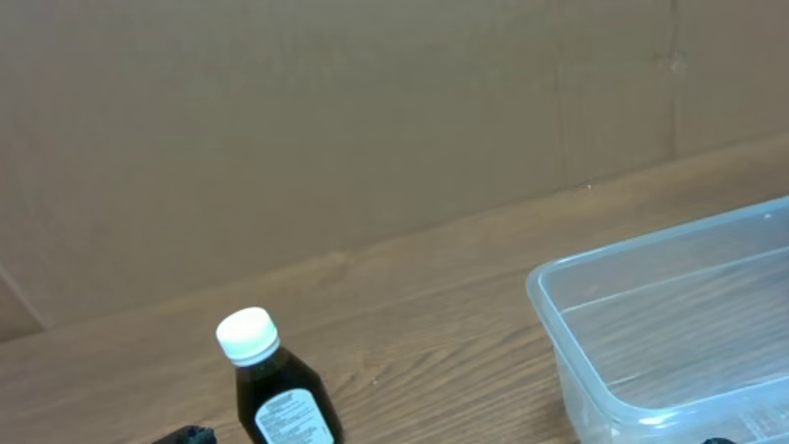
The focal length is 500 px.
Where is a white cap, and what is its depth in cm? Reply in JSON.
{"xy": [245, 330], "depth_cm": 27.6}
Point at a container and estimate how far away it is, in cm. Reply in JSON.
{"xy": [708, 346], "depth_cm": 34.0}
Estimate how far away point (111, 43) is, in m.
0.471
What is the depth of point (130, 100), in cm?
49.7
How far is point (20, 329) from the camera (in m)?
0.592
